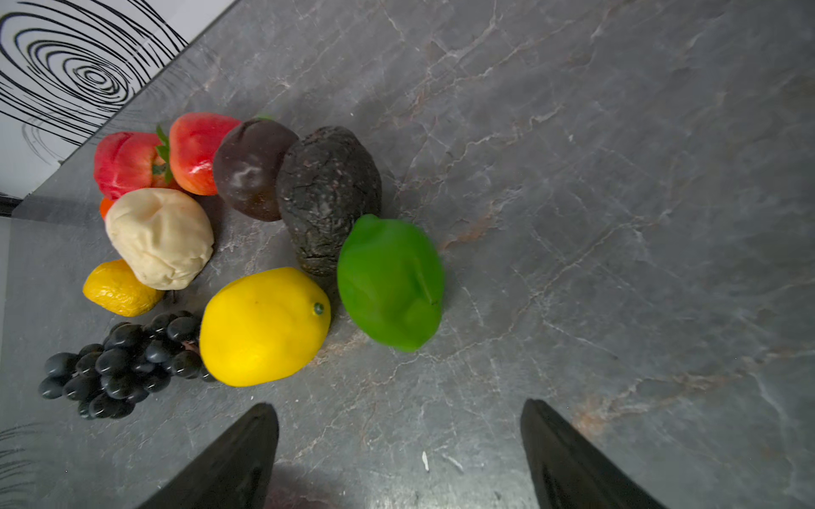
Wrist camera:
If the image were rotated 180 degrees, which side would the strawberry at (x=199, y=131) be on, right or left? Format: JSON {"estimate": "right"}
Which gripper side, right or left, should face the large lemon at (x=267, y=319) for a sideways push, as the camera sees it? Format: JSON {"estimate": "left"}
If a fog effect that thickens with distance were added to this image, which of the large lemon at (x=267, y=319) or the smaller lemon at (x=111, y=289) would look more washed out? Format: JSON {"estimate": "the smaller lemon"}
If the arm must approach the large lemon at (x=267, y=319) from the side without crossing over the smaller lemon at (x=111, y=289) in the image, should it come from the left or right? Format: JSON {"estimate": "right"}
Is it correct to say that the smaller lemon at (x=111, y=289) sits farther from the camera than the large lemon at (x=267, y=319)? Format: JSON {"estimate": "yes"}
